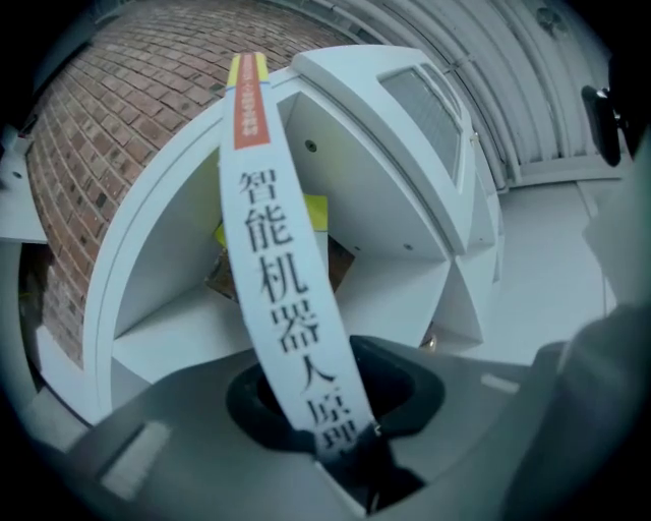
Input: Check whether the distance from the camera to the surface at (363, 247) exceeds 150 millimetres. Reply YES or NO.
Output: YES.
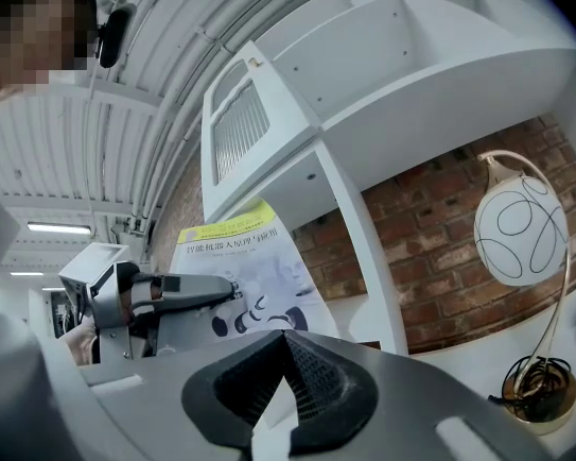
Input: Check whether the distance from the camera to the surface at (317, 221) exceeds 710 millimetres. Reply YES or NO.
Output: NO.
